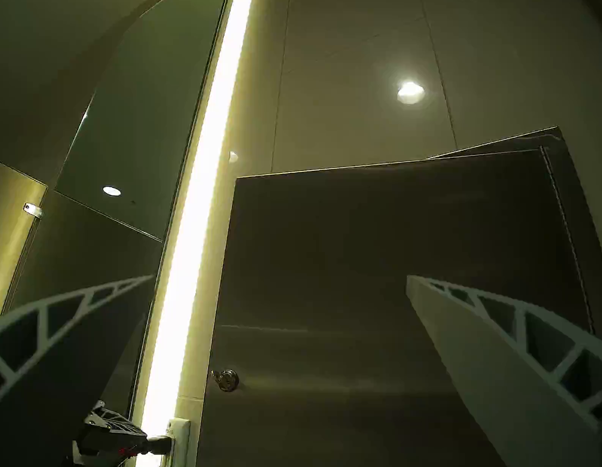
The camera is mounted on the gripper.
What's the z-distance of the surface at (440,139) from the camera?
497 mm
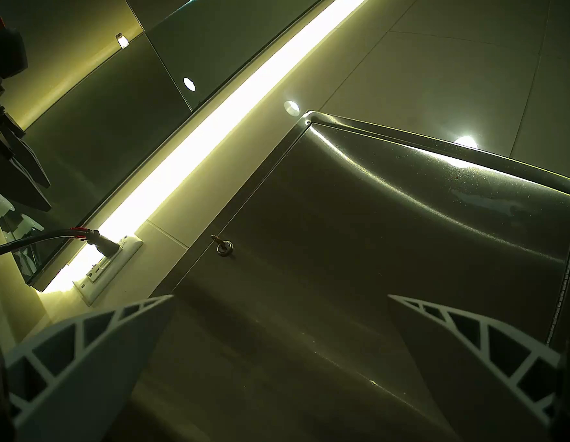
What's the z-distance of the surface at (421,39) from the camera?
579 mm
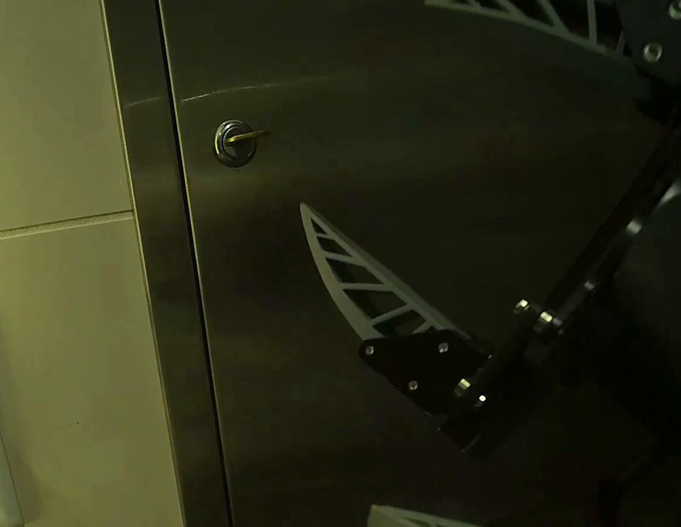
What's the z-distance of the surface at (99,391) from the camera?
264 mm
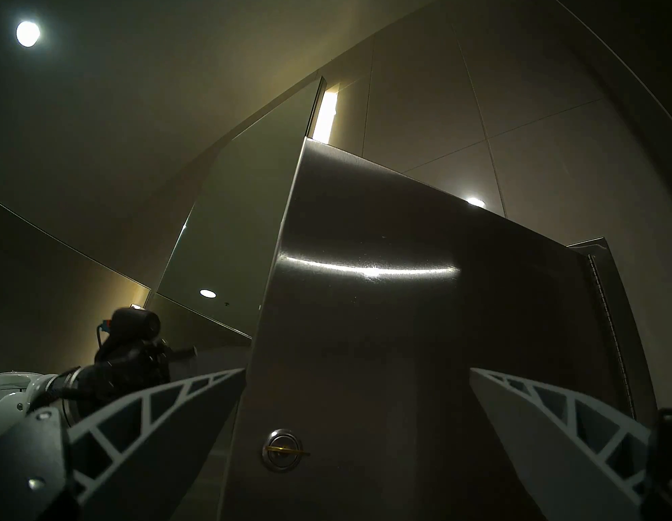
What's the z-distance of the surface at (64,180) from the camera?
1923 mm
